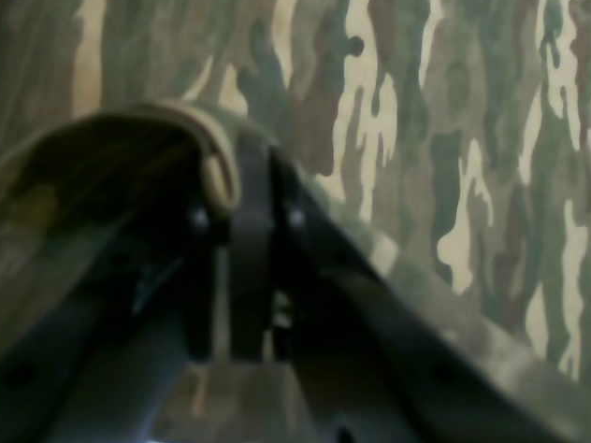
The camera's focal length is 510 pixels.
**Question:** What is the true 3D distance from the point at <266, 403> to the t-shirt at <469, 74>?
[1] 37 cm
[2] 18 cm
[3] 4 cm
[4] 9 cm
**Answer:** 2

**Question:** Quick one: depth of the t-shirt at <469, 74>?
[1] 26 cm
[2] 38 cm
[3] 17 cm
[4] 12 cm
**Answer:** 1

**Question:** Is the camera closer to the point at <164, 34> than to the point at <346, 75>?
[1] No
[2] Yes
**Answer:** 2

